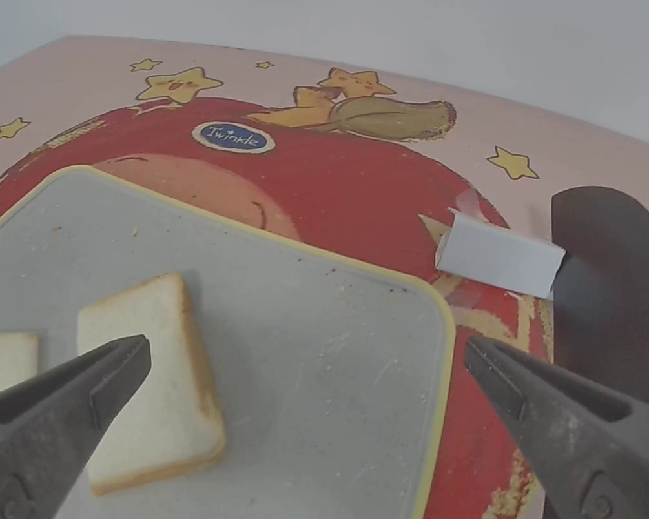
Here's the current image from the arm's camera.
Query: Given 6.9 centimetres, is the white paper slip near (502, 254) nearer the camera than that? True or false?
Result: False
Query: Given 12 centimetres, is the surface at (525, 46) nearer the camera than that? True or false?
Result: False
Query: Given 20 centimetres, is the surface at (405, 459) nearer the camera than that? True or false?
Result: True
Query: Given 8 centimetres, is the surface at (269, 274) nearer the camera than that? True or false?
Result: False
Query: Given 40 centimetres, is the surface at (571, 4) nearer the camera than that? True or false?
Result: True
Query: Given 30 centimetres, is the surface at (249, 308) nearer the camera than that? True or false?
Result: True
